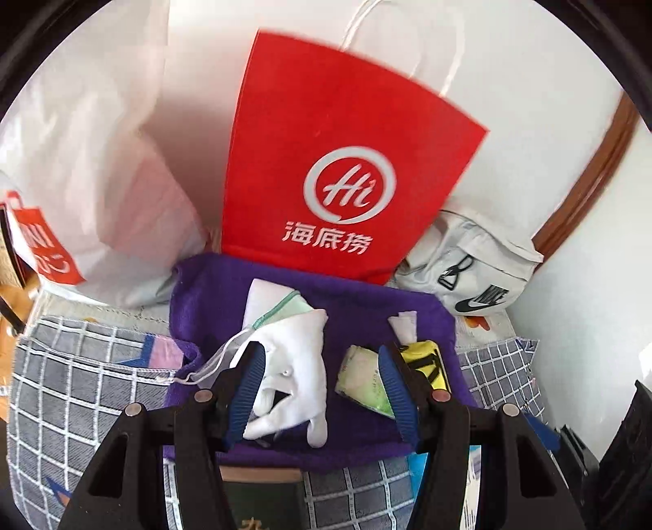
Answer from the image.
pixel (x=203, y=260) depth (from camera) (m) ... 0.250
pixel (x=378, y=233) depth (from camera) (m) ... 0.268
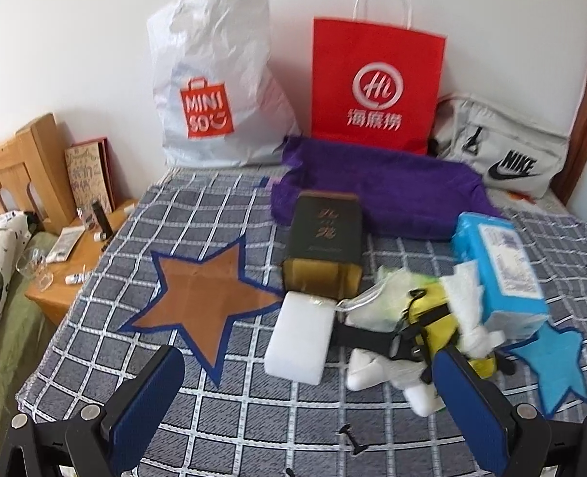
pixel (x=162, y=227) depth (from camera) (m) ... 0.410
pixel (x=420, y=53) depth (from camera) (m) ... 0.399
